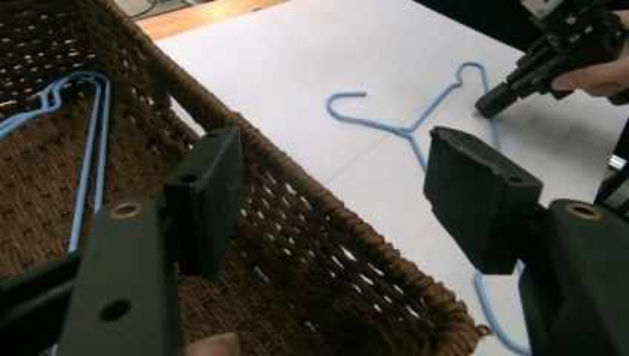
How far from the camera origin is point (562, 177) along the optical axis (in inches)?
13.69

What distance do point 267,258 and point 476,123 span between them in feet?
1.02

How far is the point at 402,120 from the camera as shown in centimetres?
37.2

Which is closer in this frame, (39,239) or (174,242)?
(174,242)

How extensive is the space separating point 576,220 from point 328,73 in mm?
374

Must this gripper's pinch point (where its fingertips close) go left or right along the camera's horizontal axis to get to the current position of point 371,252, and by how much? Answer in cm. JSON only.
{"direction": "right", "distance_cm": 1.8}

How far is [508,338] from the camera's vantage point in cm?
22.8

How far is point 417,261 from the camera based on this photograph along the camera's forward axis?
26.0cm

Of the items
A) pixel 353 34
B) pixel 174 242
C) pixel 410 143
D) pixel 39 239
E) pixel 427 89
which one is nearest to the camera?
pixel 174 242

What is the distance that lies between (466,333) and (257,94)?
320 millimetres

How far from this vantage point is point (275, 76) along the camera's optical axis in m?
0.39

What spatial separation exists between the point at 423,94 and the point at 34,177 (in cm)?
41.0

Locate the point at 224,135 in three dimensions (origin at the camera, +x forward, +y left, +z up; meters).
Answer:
(0.102, 0.028, 0.013)

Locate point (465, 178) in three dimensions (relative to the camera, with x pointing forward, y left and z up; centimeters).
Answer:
(9.1, -4.3, 0.0)

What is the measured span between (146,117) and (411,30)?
17.15 inches

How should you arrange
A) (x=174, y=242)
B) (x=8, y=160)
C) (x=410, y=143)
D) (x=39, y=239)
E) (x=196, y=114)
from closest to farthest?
(x=174, y=242) → (x=196, y=114) → (x=39, y=239) → (x=8, y=160) → (x=410, y=143)

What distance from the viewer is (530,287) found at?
0.07 meters

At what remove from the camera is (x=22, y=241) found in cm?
22.3

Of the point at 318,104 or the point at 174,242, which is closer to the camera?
the point at 174,242

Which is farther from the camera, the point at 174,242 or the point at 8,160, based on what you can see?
the point at 8,160

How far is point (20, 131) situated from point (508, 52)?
0.64 metres

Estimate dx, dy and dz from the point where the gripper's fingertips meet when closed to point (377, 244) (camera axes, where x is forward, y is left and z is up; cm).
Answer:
(2.1, -2.0, -3.1)

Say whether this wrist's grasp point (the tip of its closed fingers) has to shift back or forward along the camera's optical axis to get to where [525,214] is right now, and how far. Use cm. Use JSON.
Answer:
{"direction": "back", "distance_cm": 2.9}

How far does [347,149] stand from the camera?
0.33 m

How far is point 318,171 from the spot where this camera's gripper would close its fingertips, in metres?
0.20

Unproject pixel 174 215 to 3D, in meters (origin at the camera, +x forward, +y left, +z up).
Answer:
(0.078, 0.034, -0.009)

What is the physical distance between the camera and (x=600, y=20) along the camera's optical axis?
29.2cm
